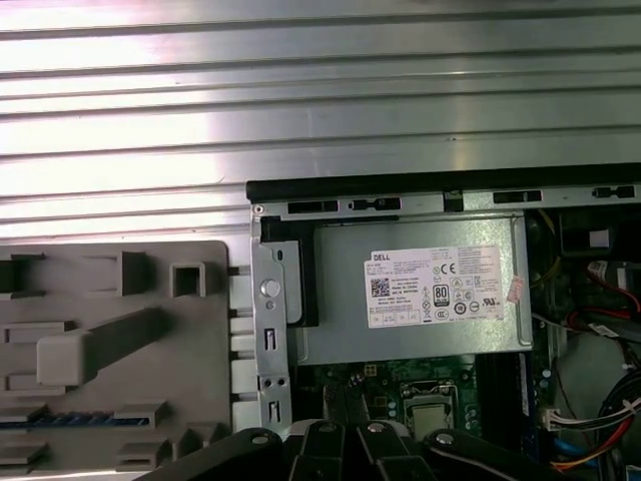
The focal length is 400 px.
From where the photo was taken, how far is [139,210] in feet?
1.237

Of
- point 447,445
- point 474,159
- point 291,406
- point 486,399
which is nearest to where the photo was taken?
point 447,445

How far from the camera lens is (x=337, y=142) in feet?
1.252

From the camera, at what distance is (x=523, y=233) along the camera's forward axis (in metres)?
0.224

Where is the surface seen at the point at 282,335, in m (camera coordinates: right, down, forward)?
(-0.019, 0.047, 0.207)

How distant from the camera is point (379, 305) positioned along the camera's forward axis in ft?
0.727

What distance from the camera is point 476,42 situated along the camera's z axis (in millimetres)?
387

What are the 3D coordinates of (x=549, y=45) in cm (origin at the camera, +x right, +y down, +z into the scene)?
(22.8, -19.9, 38.9)

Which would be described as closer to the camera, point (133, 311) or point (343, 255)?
point (343, 255)

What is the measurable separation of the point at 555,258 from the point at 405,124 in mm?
179

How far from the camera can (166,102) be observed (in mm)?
380

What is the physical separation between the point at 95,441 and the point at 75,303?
0.129m

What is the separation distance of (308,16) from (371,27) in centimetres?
6.1

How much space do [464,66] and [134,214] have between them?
1.150 feet

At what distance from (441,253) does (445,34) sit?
27.3 cm

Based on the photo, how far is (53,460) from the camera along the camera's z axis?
1.184 feet

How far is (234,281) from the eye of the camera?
37.7 centimetres

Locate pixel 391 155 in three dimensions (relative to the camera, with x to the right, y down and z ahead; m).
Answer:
(0.069, -0.087, 0.382)

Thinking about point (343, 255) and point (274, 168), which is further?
point (274, 168)

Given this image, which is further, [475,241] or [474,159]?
[474,159]

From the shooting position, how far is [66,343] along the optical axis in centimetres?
23.0

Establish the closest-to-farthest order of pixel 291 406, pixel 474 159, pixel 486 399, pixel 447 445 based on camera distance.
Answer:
pixel 447 445
pixel 291 406
pixel 486 399
pixel 474 159

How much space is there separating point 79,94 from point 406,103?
1.037 feet
